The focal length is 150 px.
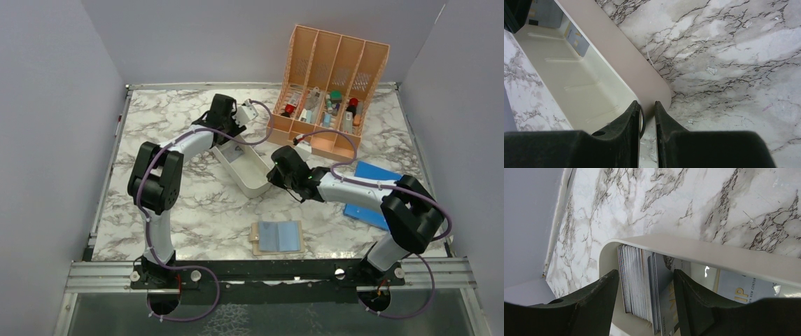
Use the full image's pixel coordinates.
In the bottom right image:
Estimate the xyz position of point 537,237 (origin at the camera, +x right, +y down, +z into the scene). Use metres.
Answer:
(-0.294, -0.042, 0.380)

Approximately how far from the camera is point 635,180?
0.690 ft

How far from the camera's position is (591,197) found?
268 millimetres

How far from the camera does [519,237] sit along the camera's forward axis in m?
0.34

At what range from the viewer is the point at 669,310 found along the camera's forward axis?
0.15m

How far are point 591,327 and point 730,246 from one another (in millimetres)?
148

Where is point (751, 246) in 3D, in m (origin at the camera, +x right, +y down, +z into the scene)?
(0.098, -0.008, 0.150)

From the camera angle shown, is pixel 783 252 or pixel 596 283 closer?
pixel 596 283

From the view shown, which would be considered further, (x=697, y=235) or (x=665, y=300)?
(x=697, y=235)

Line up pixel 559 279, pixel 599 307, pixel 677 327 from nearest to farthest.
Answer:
1. pixel 599 307
2. pixel 677 327
3. pixel 559 279

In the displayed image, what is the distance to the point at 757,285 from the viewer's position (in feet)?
0.48

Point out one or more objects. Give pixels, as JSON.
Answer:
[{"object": "credit cards", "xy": [635, 280]}]

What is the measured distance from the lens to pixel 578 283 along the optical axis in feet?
1.16

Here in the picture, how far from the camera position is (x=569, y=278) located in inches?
14.83

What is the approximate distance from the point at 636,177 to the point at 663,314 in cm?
17.9

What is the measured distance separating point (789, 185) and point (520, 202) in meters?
0.41

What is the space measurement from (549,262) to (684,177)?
0.44 metres

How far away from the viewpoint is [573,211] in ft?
1.01
